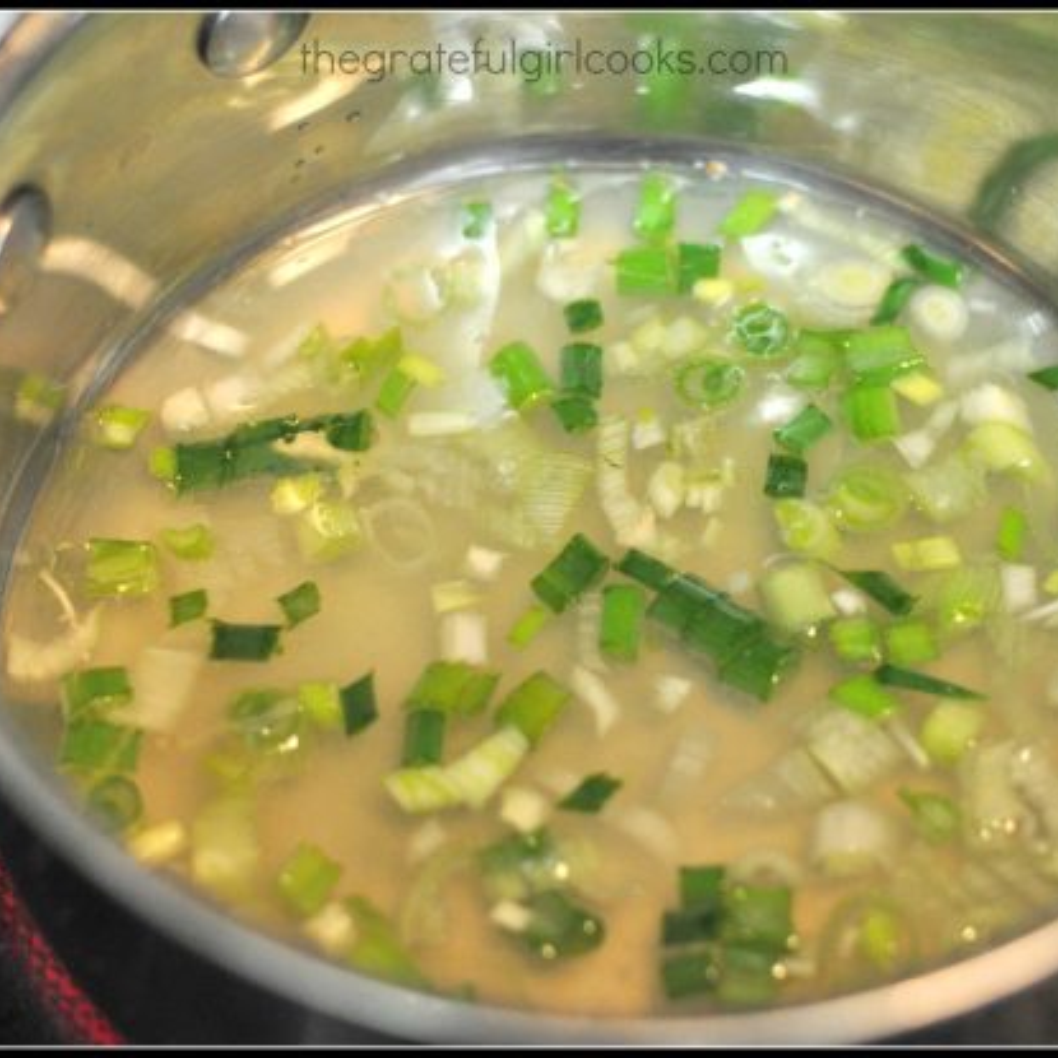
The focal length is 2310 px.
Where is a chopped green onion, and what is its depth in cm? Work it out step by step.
Position in the image: (256, 449)
Edge pixels: (154, 475), (370, 424)
Apparent size = sqrt((370 - 154)**2 + (475 - 424)**2) = 222 px
Physical size ~ 3.1 cm
Depth = focal length * physical size / apparent size = 2310 * 3.1 / 222 = 32.3 cm
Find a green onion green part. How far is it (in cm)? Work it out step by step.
Position in the image: (924, 684)
Edge pixels: (875, 674), (985, 697)
Apparent size = sqrt((985 - 875)**2 + (697 - 674)**2) = 112 px
Physical size ~ 1.4 cm
Depth = focal length * physical size / apparent size = 2310 * 1.4 / 112 = 28.9 cm
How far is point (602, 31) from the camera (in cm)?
33.9
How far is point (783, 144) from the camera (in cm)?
35.4
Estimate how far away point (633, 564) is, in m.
0.30
